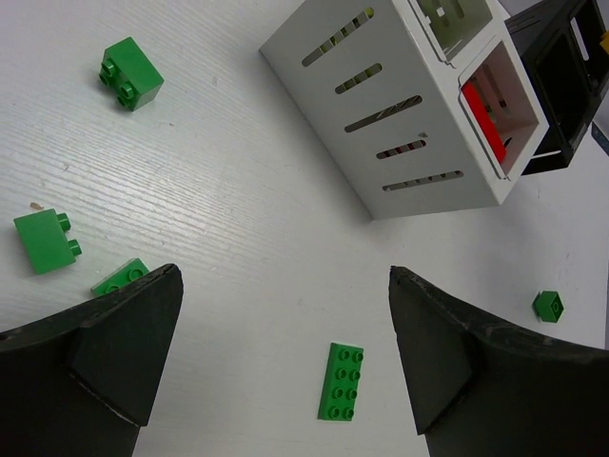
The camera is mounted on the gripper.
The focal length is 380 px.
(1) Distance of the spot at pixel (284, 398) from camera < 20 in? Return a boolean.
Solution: true
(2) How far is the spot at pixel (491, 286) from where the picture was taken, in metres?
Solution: 0.474 m
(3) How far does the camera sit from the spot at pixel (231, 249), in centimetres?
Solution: 28.8 cm
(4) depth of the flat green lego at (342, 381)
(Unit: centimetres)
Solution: 32.5 cm
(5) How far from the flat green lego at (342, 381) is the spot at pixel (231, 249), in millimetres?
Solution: 151 mm
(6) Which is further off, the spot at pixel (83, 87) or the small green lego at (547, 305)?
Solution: the small green lego at (547, 305)
